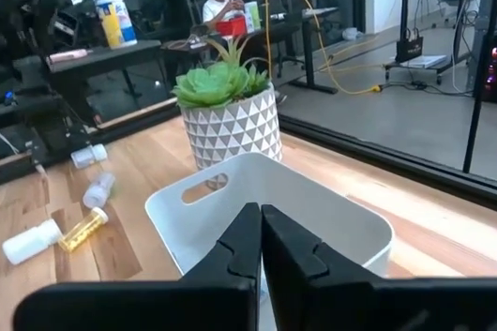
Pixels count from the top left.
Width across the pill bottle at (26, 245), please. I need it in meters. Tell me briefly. The pill bottle at (26, 245) is roughly 0.032 m across.
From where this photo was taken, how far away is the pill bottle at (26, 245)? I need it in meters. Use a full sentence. Looking through the camera, the pill bottle at (26, 245) is about 0.379 m away.
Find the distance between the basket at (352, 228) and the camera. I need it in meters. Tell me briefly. The camera depth at the basket at (352, 228) is 0.252 m.
